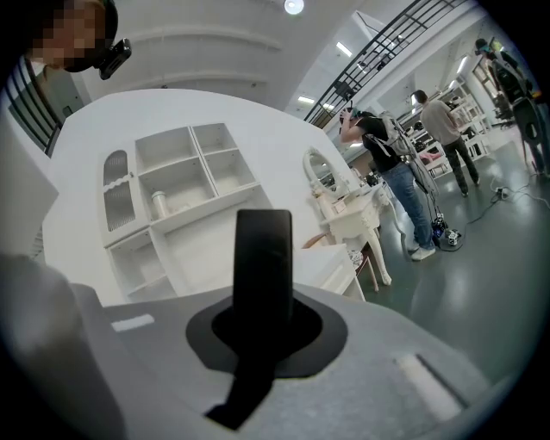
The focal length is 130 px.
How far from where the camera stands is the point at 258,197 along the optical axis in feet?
3.038

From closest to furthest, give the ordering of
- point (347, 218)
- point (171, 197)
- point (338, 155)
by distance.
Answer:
point (171, 197)
point (347, 218)
point (338, 155)

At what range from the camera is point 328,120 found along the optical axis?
3204 mm

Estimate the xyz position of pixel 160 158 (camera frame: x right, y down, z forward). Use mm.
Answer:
(-891, -481, 754)

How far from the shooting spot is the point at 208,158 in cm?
75.6

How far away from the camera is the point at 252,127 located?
49.53 inches

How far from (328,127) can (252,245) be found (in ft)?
14.525

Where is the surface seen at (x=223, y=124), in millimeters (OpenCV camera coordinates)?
(-402, -754, 844)

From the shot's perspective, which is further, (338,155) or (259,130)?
(338,155)

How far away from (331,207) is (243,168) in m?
0.872

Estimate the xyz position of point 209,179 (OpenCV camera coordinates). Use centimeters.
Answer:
(-38.4, -23.5, 68.9)

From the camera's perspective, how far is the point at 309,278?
16.75 inches

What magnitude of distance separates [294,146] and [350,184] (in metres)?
1.013

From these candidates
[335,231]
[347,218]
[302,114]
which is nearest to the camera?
[347,218]

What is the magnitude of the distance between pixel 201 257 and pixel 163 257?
0.957ft

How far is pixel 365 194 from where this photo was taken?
1331 mm

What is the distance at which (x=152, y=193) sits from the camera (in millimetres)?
685

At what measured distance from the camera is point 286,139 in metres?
1.439

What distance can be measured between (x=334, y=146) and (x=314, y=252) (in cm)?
208.3

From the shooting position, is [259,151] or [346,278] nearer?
[346,278]

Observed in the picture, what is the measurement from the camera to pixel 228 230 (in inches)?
35.90

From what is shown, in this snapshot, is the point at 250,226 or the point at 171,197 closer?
the point at 250,226

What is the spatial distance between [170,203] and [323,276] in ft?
3.290
